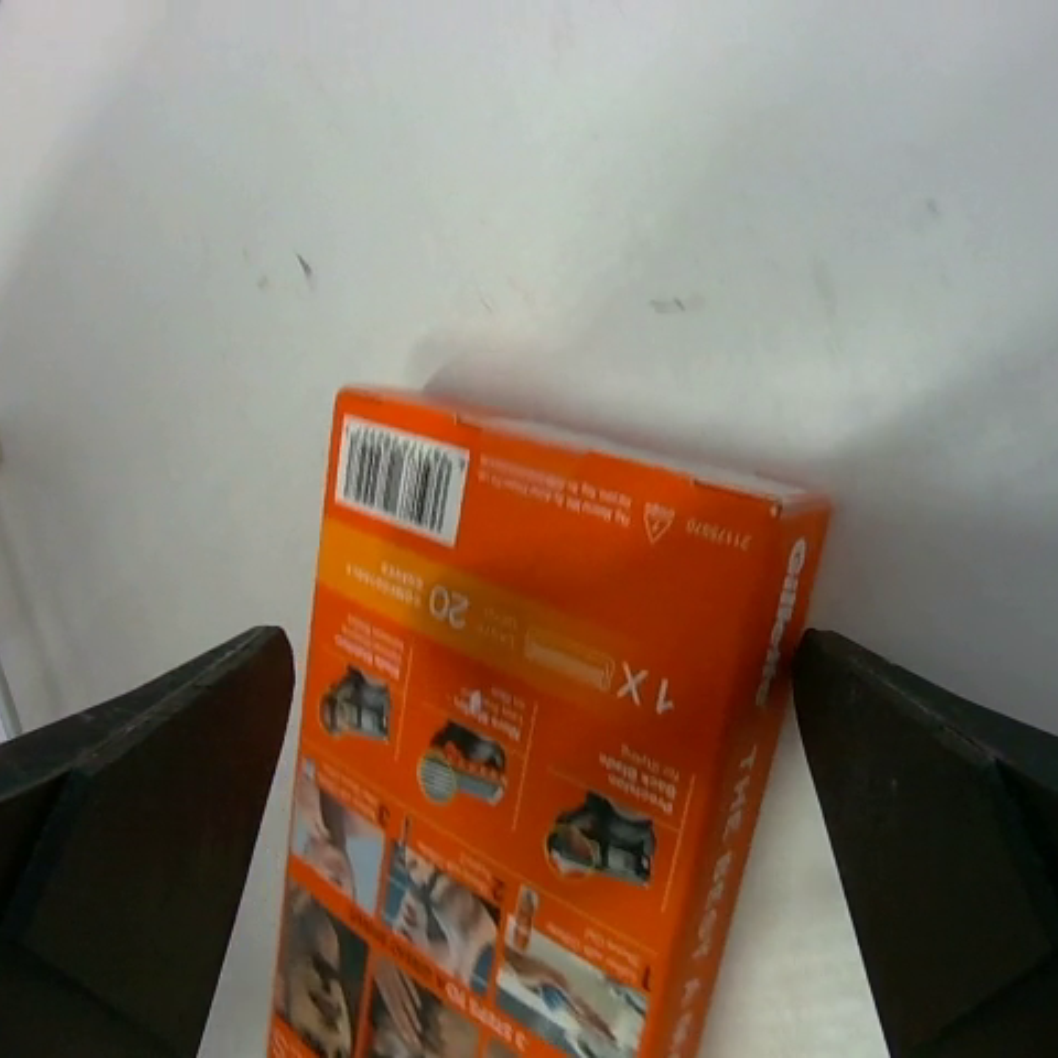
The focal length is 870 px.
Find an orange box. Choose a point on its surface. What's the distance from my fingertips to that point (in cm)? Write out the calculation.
Where the fingertips would meet: pixel (527, 635), depth ≈ 14.9 cm
Orange box: pixel (560, 616), depth ≈ 14.2 cm
Ahead = object depth - fingertip depth = 14.2 - 14.9 = -0.7 cm
Right of the fingertips ≈ 0.6 cm
Down from the fingertips ≈ -0.4 cm
Straight-line distance = √(ahead² + right² + down²) = √((-0.7)² + 0.6² + (-0.4)²) = 1.0 cm
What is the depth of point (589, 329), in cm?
17.3
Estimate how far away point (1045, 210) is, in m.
0.13
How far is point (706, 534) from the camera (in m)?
0.13
